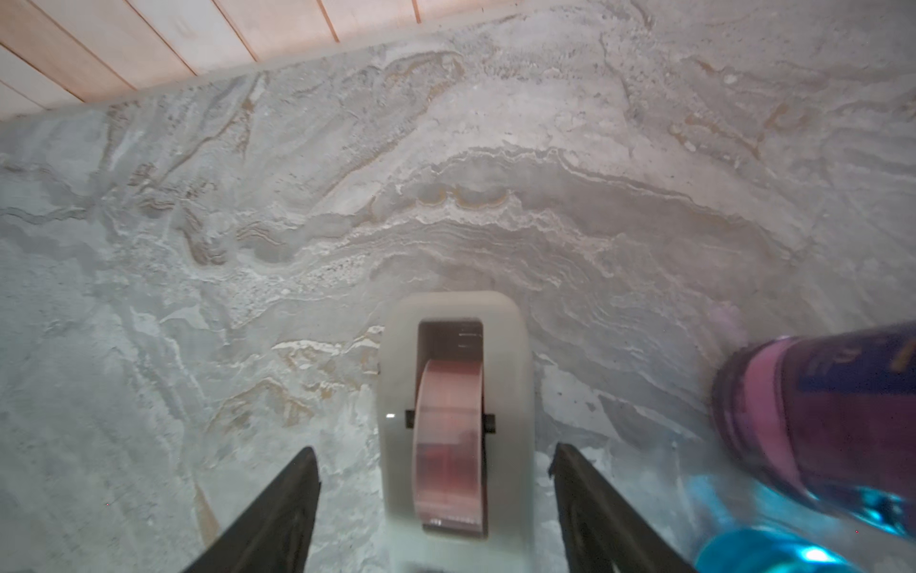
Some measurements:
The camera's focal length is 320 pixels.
[request] left or right to line up w/ the purple bottle located at (812, 400)? Answer in a sentence.
[reply] Compared with the jaws, the purple bottle located at (812, 400) is off to the right.
[request] Camera-to-purple bottle located at (812, 400) range? No need to be exact. Answer in a sentence.
[reply] The purple bottle located at (812, 400) sits 4 inches from the camera.
[request] how about the purple bottle located at (812, 400), up or down from the gripper's centerline in the gripper cam? Answer in a sentence.
[reply] To be aimed dead at the purple bottle located at (812, 400), I should move in my camera view up.
